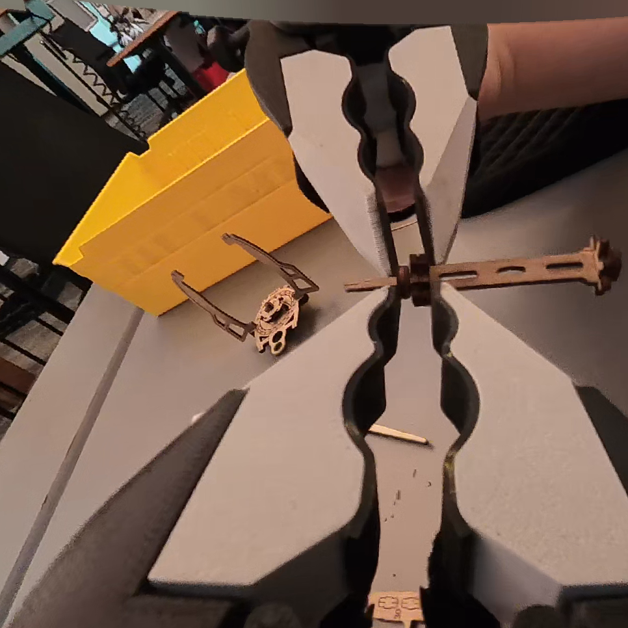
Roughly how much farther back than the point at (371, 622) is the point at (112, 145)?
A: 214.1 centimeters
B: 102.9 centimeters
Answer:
B
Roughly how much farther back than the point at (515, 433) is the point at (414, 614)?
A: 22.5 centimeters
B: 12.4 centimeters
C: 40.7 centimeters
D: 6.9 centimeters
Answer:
B
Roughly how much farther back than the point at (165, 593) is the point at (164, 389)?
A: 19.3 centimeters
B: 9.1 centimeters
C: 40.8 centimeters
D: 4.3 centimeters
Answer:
C
